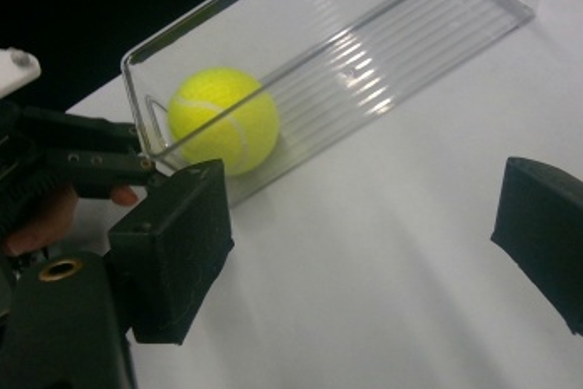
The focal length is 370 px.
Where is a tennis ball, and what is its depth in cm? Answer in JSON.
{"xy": [235, 140], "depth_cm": 21.0}
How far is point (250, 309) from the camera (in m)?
0.214
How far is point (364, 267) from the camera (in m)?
0.205
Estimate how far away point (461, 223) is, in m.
0.201
